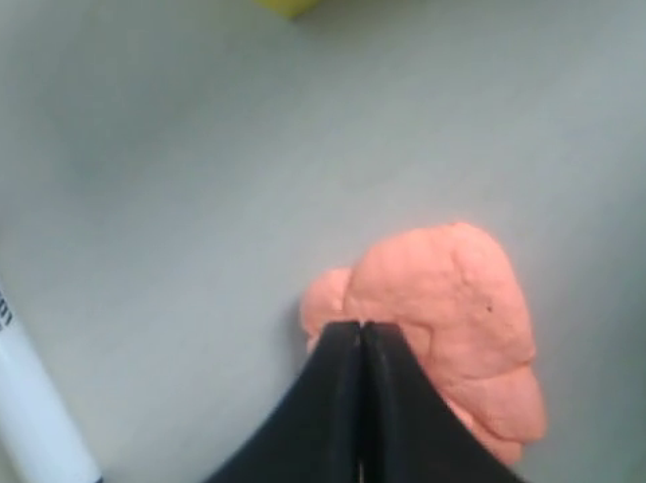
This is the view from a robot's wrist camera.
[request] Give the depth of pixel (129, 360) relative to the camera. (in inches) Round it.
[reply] Pixel (129, 360) sits about 7 inches away.
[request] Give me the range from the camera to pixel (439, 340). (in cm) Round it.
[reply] That's 14 centimetres.
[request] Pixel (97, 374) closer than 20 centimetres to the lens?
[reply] Yes.
